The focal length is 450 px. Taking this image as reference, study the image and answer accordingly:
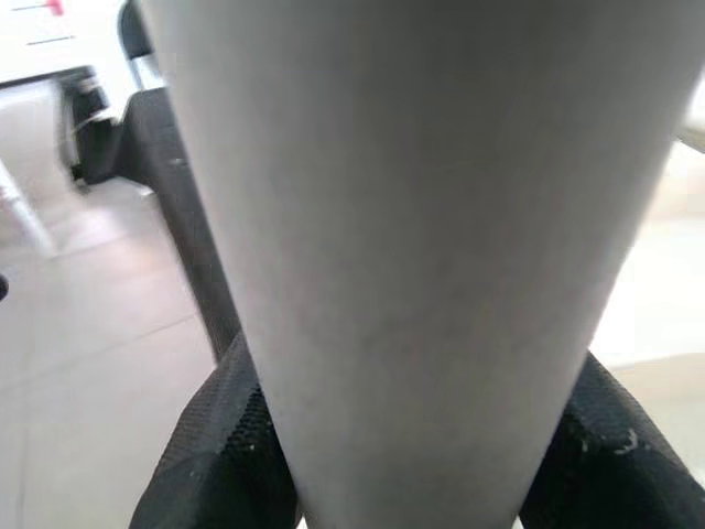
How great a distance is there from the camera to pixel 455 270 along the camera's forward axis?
4.4 centimetres

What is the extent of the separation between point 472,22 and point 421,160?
0.011 metres

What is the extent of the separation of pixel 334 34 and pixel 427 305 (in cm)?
2.7

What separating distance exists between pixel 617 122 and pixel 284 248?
0.034 meters

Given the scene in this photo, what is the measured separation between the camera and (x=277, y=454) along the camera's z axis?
6.1 centimetres

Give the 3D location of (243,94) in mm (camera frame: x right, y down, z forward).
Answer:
(-10, -15, 40)

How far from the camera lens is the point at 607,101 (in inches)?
1.51

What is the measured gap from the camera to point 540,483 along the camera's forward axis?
6.2cm

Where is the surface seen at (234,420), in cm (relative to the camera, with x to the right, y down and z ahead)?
(-1.6, 2.2, 6.0)

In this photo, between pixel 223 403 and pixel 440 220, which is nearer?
pixel 440 220

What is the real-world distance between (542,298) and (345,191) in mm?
24

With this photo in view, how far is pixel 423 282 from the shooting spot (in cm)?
4.5

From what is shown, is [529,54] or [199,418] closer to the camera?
[529,54]

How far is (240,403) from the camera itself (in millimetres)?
62

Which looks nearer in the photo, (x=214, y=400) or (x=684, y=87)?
(x=684, y=87)

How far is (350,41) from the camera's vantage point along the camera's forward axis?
0.035 metres

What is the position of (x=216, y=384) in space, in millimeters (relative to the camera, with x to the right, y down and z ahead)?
(-21, 19, 66)

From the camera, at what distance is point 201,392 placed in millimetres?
66

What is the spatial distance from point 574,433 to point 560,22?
50 mm

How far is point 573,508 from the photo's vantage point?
5.9cm
